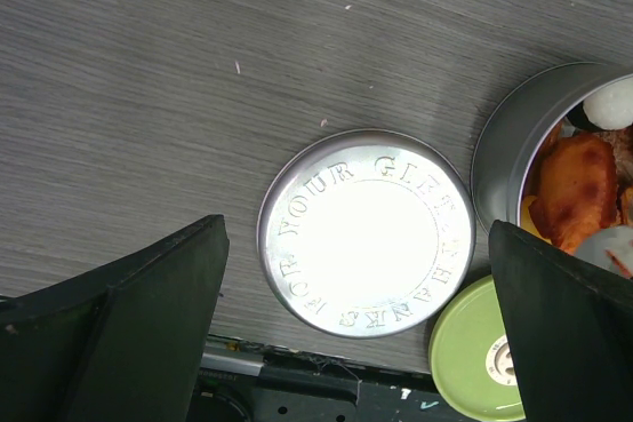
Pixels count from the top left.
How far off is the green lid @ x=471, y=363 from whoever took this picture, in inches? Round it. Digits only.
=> 12
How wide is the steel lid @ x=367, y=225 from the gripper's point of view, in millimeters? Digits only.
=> 128
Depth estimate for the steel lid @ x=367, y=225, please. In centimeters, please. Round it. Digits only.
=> 26
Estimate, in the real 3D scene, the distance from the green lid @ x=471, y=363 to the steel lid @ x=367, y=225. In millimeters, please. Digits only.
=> 126
